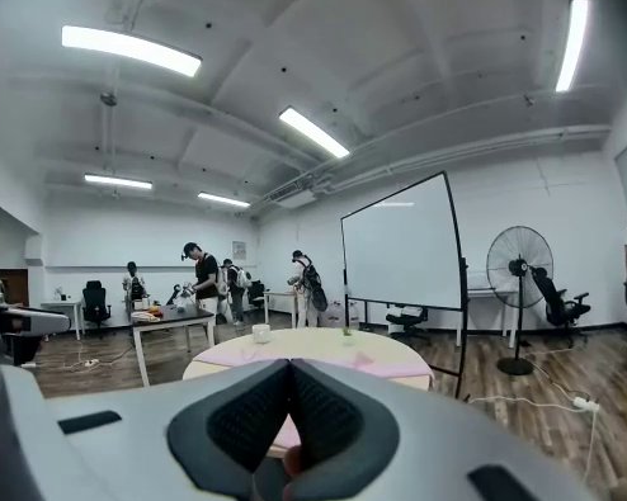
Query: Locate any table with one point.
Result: <323, 344>
